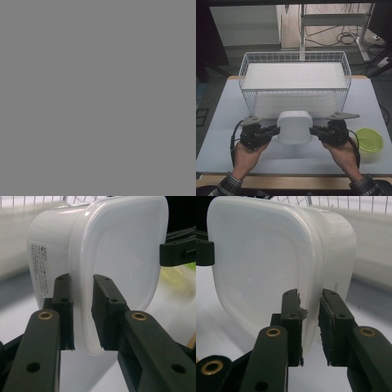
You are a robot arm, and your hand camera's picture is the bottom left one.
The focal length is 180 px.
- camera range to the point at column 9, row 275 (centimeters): 23
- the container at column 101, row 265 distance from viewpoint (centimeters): 15
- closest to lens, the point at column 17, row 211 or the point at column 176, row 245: point at column 176, row 245
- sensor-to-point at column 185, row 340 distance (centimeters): 31
